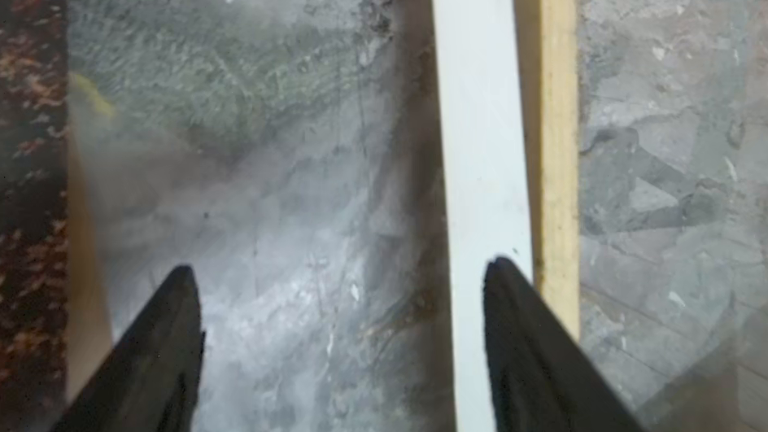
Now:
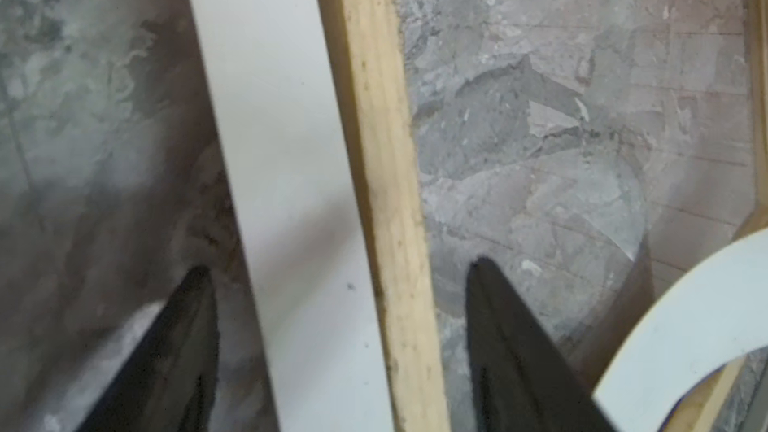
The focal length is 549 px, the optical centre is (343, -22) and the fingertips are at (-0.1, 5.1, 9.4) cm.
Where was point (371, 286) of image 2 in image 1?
[531, 255]
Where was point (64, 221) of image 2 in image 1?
[376, 154]
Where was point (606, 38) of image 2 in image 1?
[757, 109]
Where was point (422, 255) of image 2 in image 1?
[575, 245]
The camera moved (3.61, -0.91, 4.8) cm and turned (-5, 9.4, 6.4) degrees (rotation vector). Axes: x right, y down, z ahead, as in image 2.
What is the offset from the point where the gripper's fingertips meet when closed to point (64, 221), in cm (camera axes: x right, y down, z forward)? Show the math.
Match in image 1: (376, 154)
Lens distortion: small
Corrected for the turn = (376, 154) rotated by (5, -9.4, -6.4) degrees = (303, 103)
Disparity in x = 303 - 64 = 239 px
Pixels from centre = 303 - 343 = -40 px
Depth = (focal length * move right - pixels from centre * move ahead) / disparity = (549 * 3.61 - (-40) * 4.8) / 239 = (1981.89 - (-192)) / 239 = 2173.89 / 239 = 9.1 cm
Right of the camera ≈ -4.6 cm
Down from the camera ≈ 3.8 cm
Offset = (right, down, depth) - fingertips = (-4.6, 3.8, 9.1) - (-0.1, 5.1, 9.4) = (-4.5, -1.3, -0.3) cm
Between the fingers? maybe
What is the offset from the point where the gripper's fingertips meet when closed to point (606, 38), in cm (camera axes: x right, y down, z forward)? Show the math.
Match in image 1: (757, 109)
Lens distortion: small
Corrected for the turn = (757, 109) rotated by (5, -9.4, -6.4) degrees = (634, 12)
Disparity in x = 634 - 606 = 28 px
Pixels from centre = 634 - 343 = 291 px
Depth = (focal length * move right - pixels from centre * move ahead) / disparity = (549 * 3.61 - 291 * 4.8) / 28 = (1981.89 - 1396.8) / 28 = 585.09 / 28 = 20.9 cm
Right of the camera ≈ 10.1 cm
Down from the camera ≈ 2.1 cm
Offset = (right, down, depth) - fingertips = (10.1, 2.1, 20.9) - (-0.1, 5.1, 9.4) = (10.2, -3.0, 11.5) cm
Between the fingers? no
